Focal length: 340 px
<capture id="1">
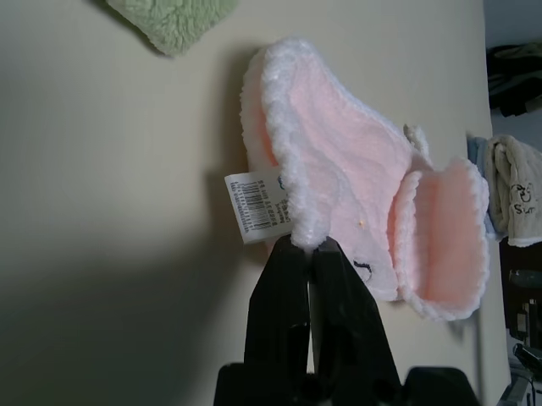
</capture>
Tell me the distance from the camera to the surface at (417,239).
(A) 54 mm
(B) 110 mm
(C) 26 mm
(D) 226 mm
D
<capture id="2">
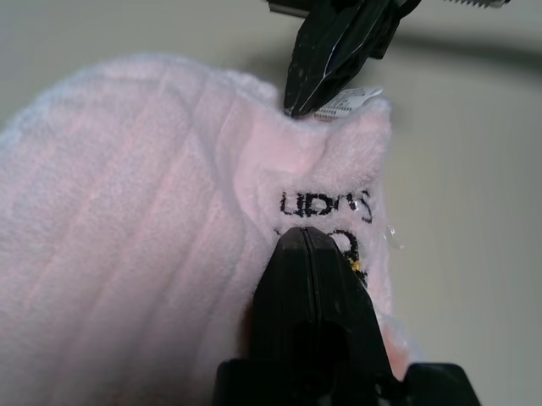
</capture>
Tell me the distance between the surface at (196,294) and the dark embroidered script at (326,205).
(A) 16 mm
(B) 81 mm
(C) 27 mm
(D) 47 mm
B
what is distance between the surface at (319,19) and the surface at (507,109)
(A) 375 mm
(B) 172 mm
B
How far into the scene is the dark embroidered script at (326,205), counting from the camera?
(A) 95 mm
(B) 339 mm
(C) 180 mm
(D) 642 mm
C
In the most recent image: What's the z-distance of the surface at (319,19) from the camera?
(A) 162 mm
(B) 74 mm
A
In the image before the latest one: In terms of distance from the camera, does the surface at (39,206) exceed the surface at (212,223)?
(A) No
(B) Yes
A
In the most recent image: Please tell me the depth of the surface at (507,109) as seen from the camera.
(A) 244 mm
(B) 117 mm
A
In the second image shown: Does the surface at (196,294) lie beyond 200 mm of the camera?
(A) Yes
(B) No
B
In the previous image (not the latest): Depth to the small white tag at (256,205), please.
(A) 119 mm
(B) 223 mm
A
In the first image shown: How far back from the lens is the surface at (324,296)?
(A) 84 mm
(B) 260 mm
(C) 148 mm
A
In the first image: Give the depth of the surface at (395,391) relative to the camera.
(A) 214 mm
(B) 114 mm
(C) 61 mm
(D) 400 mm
C
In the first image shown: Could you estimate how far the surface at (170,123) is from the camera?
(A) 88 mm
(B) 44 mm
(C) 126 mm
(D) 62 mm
C
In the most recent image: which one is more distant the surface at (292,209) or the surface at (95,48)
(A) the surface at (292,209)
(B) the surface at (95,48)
B
